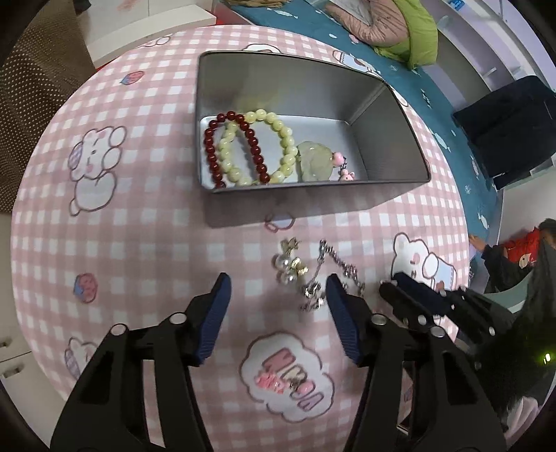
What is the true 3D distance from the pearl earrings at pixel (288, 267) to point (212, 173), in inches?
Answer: 3.4 in
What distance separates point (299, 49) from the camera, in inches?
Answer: 8.2 in
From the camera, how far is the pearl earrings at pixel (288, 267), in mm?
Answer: 148 mm
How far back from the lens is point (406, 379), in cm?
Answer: 15.2 cm
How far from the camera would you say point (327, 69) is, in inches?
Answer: 4.7 in
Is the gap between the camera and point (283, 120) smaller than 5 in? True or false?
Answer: false
